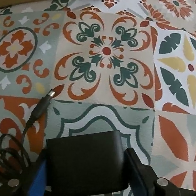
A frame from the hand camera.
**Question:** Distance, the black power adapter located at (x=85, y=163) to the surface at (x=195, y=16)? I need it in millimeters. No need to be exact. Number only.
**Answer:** 228

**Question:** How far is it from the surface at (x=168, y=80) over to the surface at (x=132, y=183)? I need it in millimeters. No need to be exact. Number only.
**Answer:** 100

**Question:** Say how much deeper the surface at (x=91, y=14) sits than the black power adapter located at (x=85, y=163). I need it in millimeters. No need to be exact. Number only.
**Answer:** 57

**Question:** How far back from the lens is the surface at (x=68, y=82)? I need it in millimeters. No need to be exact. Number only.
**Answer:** 134

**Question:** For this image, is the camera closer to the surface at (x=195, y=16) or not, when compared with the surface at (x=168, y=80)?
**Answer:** no

